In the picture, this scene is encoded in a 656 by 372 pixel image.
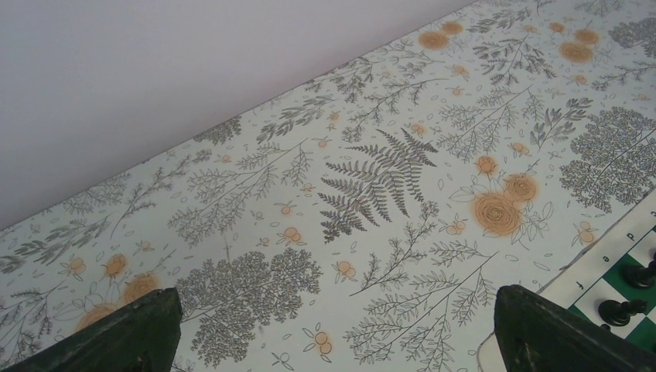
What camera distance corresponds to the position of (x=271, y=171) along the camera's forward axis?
35.3 cm

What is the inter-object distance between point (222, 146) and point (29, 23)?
18.1cm

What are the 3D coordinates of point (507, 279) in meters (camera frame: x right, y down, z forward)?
(0.151, 0.080, 0.282)

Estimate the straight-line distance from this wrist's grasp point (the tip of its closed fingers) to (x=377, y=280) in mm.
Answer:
201

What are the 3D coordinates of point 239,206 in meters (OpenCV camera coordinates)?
(-0.089, 0.021, 0.332)

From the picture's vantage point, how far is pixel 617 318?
255 millimetres

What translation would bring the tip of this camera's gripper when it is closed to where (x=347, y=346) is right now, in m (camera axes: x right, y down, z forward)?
(0.012, 0.091, 0.166)

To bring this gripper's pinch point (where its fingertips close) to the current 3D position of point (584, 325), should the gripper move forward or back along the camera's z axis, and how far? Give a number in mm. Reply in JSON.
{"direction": "back", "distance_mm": 29}

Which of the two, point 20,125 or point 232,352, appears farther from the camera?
point 20,125

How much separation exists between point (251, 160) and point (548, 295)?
0.302 meters

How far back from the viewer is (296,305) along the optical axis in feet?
0.916

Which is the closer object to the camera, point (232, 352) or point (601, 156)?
point (232, 352)

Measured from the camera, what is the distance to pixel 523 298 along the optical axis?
8.1 cm

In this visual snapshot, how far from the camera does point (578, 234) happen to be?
29.9cm

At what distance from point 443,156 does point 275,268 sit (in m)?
0.205

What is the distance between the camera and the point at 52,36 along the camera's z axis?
262 mm

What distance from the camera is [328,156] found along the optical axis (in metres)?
0.360

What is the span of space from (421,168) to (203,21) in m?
0.259

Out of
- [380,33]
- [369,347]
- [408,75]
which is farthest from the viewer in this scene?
[380,33]

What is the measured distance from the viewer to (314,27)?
397 mm

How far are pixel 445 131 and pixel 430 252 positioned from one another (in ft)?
0.475

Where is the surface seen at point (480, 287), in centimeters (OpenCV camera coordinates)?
(12.6, 8.6, 27.9)

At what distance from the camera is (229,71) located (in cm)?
37.4

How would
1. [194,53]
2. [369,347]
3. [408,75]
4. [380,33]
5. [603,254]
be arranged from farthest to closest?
1. [380,33]
2. [408,75]
3. [194,53]
4. [603,254]
5. [369,347]

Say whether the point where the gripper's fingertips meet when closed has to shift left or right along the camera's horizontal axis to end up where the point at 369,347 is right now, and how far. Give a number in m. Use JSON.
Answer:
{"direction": "right", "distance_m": 0.029}

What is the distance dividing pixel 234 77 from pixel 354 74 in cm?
14.9
